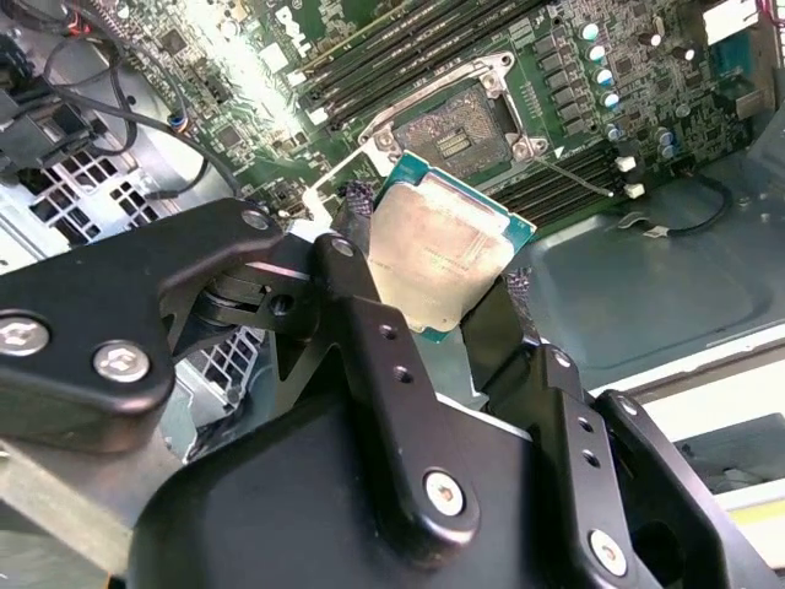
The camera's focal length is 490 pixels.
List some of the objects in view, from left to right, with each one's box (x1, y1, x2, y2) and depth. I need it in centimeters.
black cable: [64, 0, 186, 114], 26.3 cm
black cable: [92, 52, 139, 156], 29.3 cm
green motherboard: [94, 0, 752, 231], 29.0 cm
black cable: [668, 174, 733, 237], 28.9 cm

